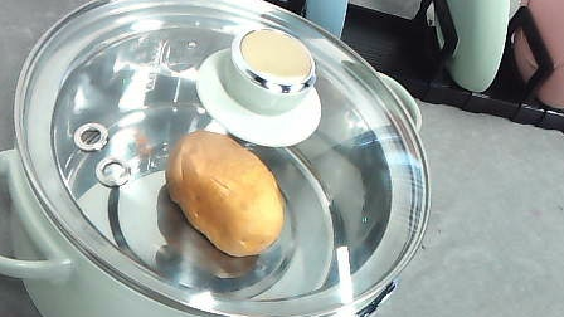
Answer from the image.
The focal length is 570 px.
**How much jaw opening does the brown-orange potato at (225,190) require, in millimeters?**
About 63 mm.

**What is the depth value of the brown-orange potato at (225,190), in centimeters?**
About 35.8 cm.

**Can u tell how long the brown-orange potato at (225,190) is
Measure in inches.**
About 3.6 in.

